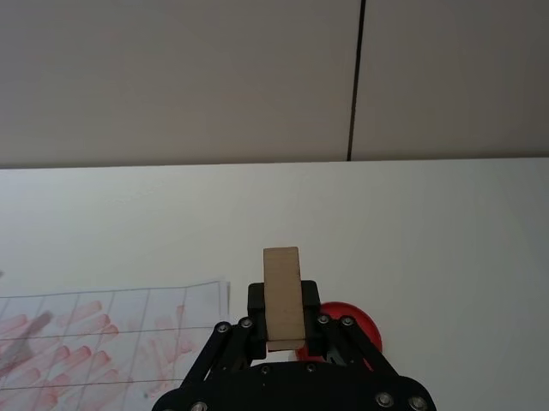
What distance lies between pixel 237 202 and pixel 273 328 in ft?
0.723

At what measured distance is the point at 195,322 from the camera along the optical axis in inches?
10.84

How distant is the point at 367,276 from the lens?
0.295 m

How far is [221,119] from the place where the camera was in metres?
0.394

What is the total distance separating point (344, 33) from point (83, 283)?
13.38 inches

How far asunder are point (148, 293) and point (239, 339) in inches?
7.26

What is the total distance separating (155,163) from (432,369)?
377mm

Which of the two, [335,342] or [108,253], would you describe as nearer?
[335,342]

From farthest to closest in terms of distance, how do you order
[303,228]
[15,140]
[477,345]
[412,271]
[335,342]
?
1. [15,140]
2. [303,228]
3. [412,271]
4. [477,345]
5. [335,342]

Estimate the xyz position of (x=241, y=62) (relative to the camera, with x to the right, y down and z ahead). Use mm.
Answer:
(-36, -149, 350)

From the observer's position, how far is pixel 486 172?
0.372 meters

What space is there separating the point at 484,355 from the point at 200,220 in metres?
0.270

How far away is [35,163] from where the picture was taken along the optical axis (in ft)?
1.480

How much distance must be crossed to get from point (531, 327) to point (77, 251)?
0.402m

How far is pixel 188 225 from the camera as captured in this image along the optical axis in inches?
13.45

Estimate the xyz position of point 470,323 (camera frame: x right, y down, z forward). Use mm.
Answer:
(154, 94, 265)

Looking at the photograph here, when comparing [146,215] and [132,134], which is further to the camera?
[132,134]

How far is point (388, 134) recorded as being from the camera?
392mm

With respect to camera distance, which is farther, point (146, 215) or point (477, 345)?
point (146, 215)

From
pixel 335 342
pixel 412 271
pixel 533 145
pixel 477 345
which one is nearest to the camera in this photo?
pixel 335 342

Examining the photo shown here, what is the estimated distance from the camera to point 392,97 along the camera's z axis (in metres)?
0.363

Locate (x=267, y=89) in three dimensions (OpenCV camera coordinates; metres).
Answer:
(-0.010, -0.127, 0.367)

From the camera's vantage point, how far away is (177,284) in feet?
0.981
